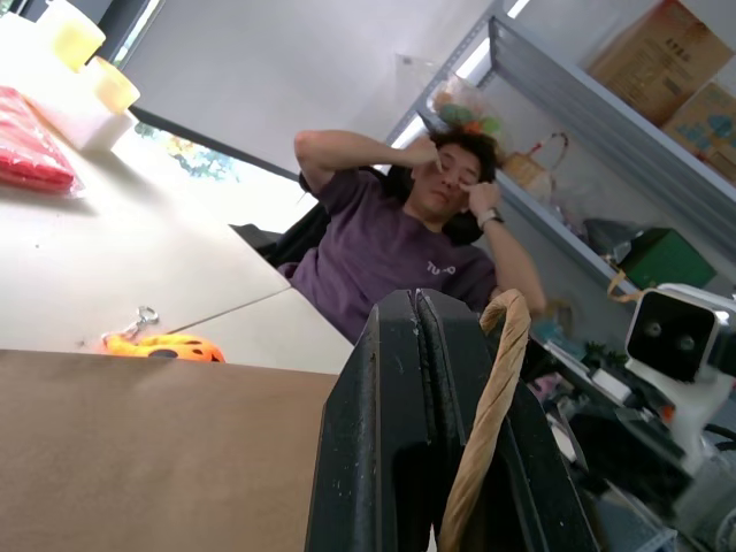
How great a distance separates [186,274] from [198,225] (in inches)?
5.38

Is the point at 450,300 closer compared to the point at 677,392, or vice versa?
the point at 450,300

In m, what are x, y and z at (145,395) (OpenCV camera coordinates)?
(-0.141, 0.077, 0.288)

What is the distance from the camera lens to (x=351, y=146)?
902 mm

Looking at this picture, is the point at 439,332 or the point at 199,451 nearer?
the point at 439,332

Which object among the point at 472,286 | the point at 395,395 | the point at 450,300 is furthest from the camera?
the point at 472,286

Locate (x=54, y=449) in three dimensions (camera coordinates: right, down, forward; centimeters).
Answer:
(-15.3, 8.6, 22.0)

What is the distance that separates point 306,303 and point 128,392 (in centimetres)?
42.0

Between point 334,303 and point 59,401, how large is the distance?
0.734 m

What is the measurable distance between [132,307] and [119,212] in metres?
0.166

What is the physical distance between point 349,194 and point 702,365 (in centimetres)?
80.6

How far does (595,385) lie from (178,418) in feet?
0.822

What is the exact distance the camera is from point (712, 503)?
26.3 centimetres

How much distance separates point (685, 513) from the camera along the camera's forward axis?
26.3cm

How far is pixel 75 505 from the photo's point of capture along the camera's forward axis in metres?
0.205

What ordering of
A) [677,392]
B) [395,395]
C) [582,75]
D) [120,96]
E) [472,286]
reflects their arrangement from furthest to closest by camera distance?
[582,75], [472,286], [120,96], [677,392], [395,395]

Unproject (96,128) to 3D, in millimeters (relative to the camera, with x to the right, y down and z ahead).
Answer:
(-324, -176, 540)

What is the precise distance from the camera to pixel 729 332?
0.218m

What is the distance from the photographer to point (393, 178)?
1.013m

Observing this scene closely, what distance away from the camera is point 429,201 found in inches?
37.66

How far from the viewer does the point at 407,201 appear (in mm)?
991

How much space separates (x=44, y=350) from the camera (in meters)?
0.295

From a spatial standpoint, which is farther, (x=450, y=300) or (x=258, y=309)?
(x=258, y=309)
